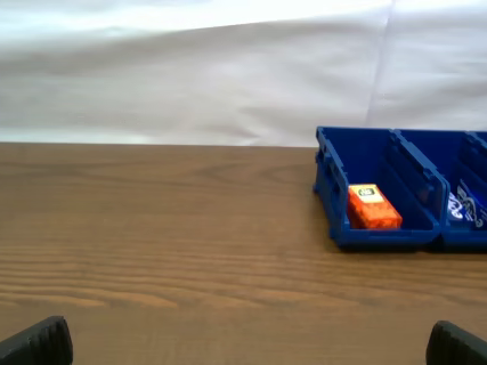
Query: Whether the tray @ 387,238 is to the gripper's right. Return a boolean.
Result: True
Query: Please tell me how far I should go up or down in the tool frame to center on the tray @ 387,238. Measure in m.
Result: Down 0.118m
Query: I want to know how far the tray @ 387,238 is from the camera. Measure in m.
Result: Approximately 0.365m
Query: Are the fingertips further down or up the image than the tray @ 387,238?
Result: Down
